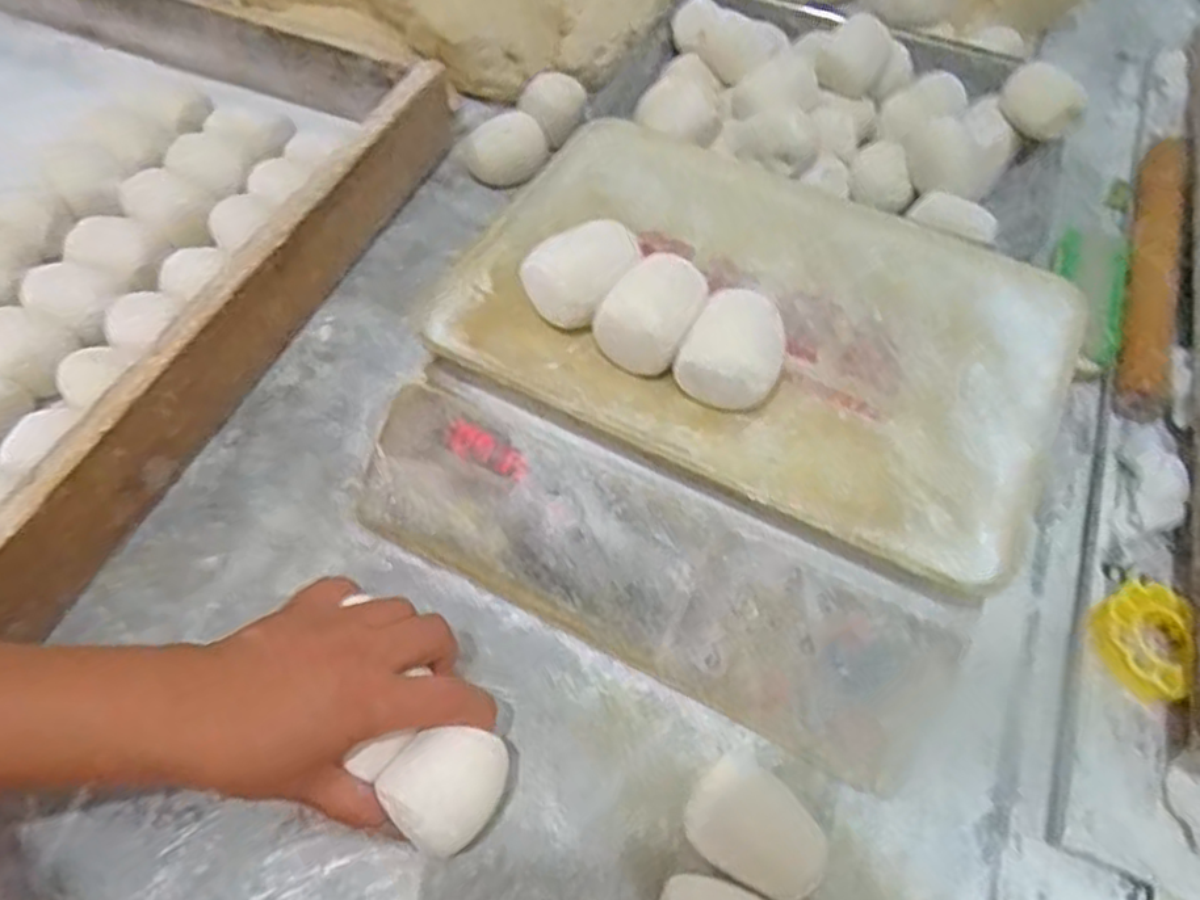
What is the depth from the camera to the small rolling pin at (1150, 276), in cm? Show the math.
Edges: (1167, 137), (1138, 416)
Real span across the line of sight ≈ 21.0 cm
Span in the image = sqrt((1167 - 1138)^2 + (416 - 137)^2) = 281 px
Focal length ≈ 850 px
Depth = focal length * real span / span in the image = 850 * 21.0 / 281 = 63.5 cm
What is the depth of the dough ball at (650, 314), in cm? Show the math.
Edges: (680, 256), (618, 368)
Real span across the line of sight ≈ 6.8 cm
Span in the image = sqrt((680 - 618)^2 + (368 - 256)^2) = 128 px
Depth = focal length * real span / span in the image = 850 * 6.8 / 128 = 45.2 cm
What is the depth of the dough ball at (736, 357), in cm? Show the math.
Edges: (729, 288), (729, 411)
Real span across the line of sight ≈ 6.4 cm
Span in the image = 411 - 288 = 123 px
Depth = focal length * real span / span in the image = 850 * 6.4 / 123 = 44.2 cm
